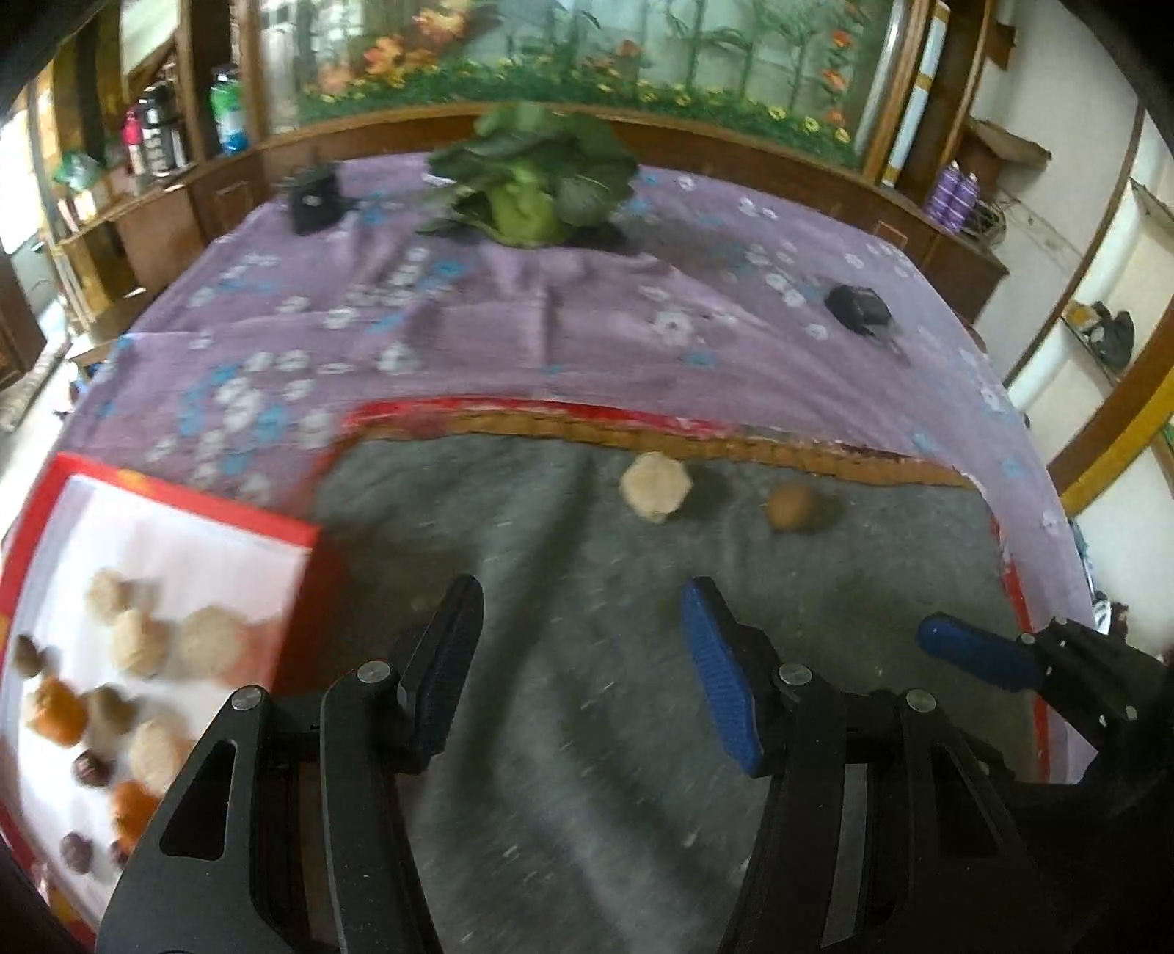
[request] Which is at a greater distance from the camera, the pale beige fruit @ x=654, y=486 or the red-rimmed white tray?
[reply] the pale beige fruit
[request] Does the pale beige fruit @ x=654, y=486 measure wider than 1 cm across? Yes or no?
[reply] yes
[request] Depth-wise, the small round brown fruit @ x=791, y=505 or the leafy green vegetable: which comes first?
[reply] the small round brown fruit
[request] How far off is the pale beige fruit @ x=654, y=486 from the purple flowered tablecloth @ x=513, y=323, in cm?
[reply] 14.2 cm
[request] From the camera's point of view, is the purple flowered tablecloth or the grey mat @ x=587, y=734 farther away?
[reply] the purple flowered tablecloth
